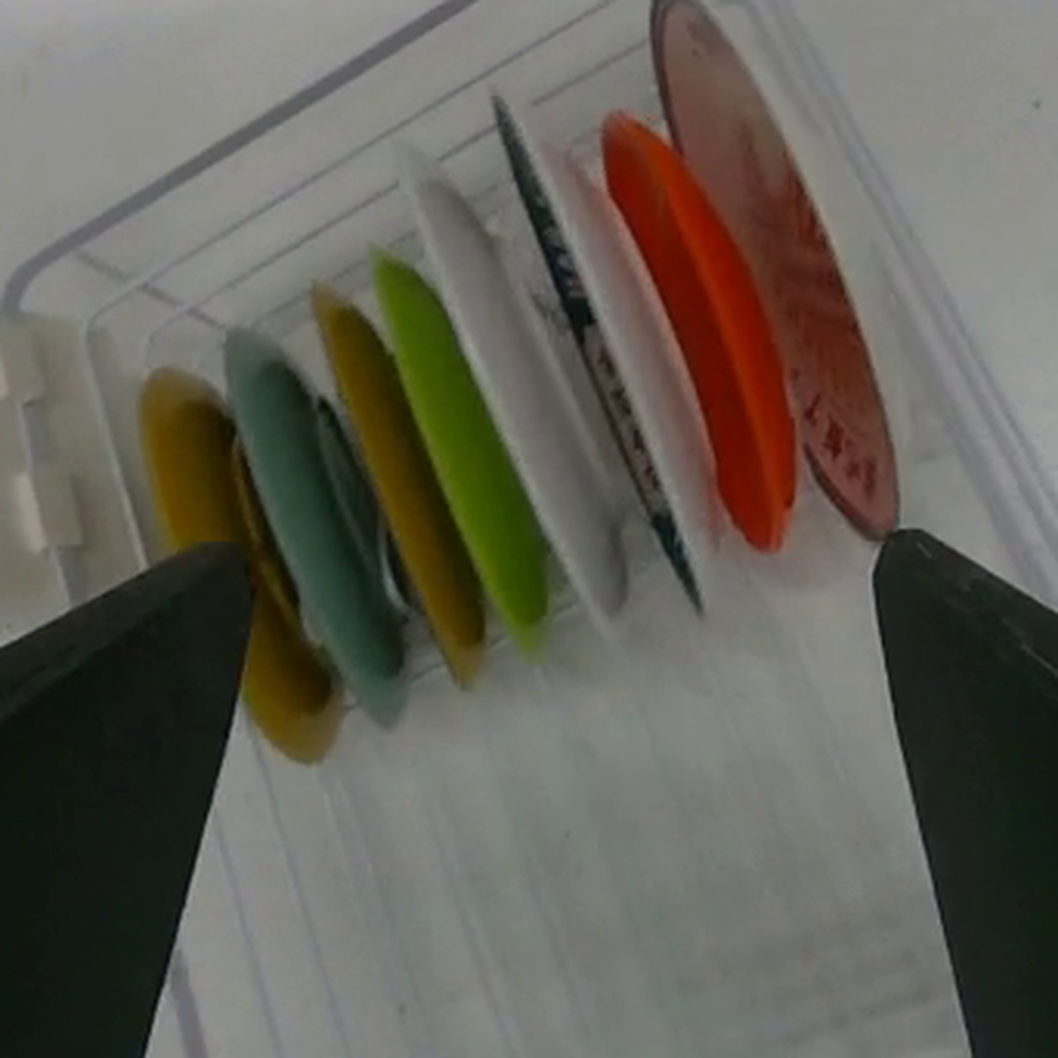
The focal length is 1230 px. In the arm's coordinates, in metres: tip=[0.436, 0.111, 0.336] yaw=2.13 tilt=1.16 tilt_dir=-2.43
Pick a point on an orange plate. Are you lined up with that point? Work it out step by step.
Orange plate: at (709, 298)
Where the gripper would land if lowered vertically: (895, 667)
Offset right in the image: about -0.022 m
Offset up in the image: about 0.091 m
Image right, in the arm's axes = (cos(yaw), sin(yaw)) = (cos(2.13), sin(2.13)) = (-0.531, 0.848)
Image up, in the arm's axes = (-sin(yaw), cos(yaw)) = (-0.848, -0.531)
Move = offset right * image right + offset up * image up = -0.022 * (-0.531, 0.848) + 0.091 * (-0.848, -0.531) = (-0.065, -0.067) m
Goal = tip + move = (0.436, 0.111) + (-0.065, -0.067) = (0.371, 0.044) m
Length of the move = sqrt((-0.065)^2 + (-0.067)^2) = 0.093 m
Lined up (within 0.02 m)? 0.093 >= 0.02, so no
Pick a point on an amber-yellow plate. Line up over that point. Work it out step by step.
Amber-yellow plate: at (202, 487)
Where the gripper would land if lowered vertically: (895, 667)
Offset right in the image: about -0.192 m
Offset up in the image: about 0.055 m
Image right, in the arm's axes = (cos(yaw), sin(yaw)) = (cos(2.13), sin(2.13)) = (-0.531, 0.848)
Image up, in the arm's axes = (-sin(yaw), cos(yaw)) = (-0.848, -0.531)
Move = offset right * image right + offset up * image up = -0.192 * (-0.531, 0.848) + 0.055 * (-0.848, -0.531) = (0.055, -0.192) m
Goal = tip + move = (0.436, 0.111) + (0.055, -0.192) = (0.491, -0.081) m
Length of the move = sqrt(0.055^2 + (-0.192)^2) = 0.200 m
Already lined up (within 0.02 m)? 0.200 >= 0.02, so no
